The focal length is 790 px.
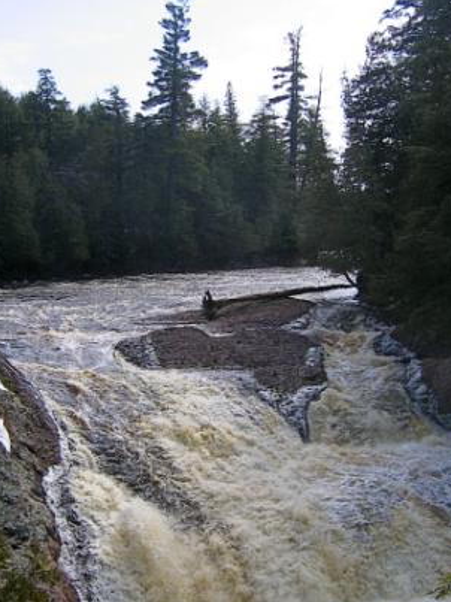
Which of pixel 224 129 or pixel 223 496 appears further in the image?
pixel 224 129

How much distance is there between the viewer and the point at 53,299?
2253cm

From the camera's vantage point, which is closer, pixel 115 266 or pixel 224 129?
pixel 115 266

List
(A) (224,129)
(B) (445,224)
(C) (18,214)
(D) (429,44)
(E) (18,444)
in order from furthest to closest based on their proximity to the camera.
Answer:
(A) (224,129) → (C) (18,214) → (D) (429,44) → (B) (445,224) → (E) (18,444)

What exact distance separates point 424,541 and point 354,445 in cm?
271

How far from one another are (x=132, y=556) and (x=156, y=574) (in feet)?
1.18

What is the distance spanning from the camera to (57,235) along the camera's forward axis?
36279mm

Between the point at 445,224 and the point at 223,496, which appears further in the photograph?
the point at 445,224

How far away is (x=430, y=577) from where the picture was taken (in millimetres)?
9958

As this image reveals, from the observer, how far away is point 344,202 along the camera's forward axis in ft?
67.5

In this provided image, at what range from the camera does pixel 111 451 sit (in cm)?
1096

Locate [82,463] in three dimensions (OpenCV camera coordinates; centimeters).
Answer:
(-192, 219, 1053)

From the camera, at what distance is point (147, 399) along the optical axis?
1256 cm

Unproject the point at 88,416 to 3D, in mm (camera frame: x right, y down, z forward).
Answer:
(-2036, 1713, 11657)

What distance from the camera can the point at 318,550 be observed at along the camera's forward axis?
987 centimetres

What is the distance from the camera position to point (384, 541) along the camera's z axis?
10307 mm

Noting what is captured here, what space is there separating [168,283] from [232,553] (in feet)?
67.9

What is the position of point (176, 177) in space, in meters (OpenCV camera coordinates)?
(-2.59, -6.60, 41.73)

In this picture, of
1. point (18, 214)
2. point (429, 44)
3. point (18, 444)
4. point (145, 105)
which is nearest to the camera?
point (18, 444)

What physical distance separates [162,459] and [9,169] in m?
27.3

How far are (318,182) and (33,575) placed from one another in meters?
18.7

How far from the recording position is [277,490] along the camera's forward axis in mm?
10989

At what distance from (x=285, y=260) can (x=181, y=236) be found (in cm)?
587
